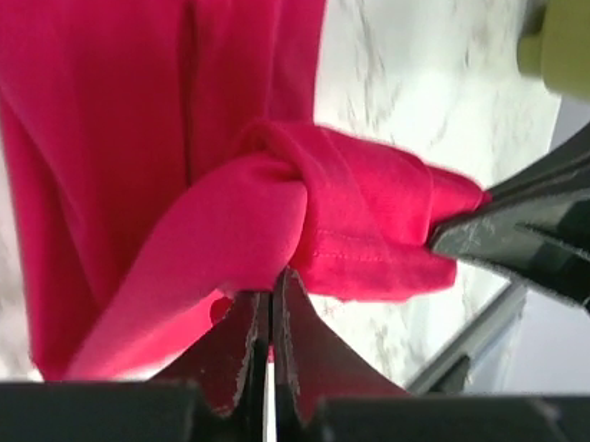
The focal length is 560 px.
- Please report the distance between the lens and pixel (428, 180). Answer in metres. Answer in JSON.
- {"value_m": 0.226}
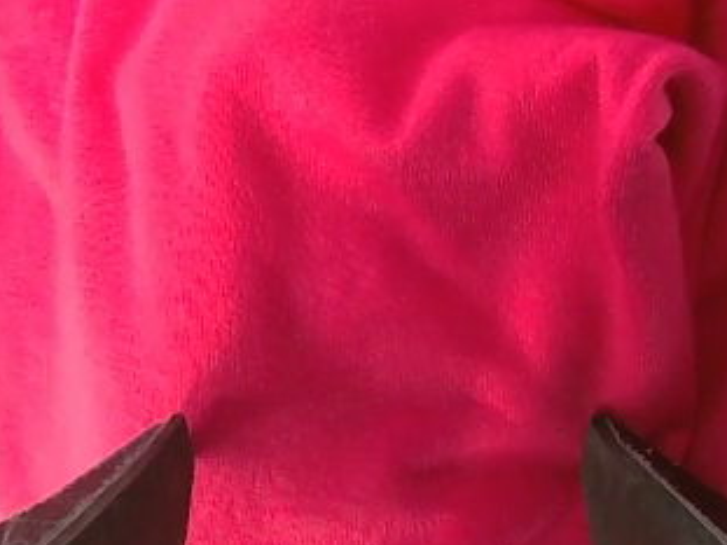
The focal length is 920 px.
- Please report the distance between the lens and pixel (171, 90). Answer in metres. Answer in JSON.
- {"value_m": 0.146}
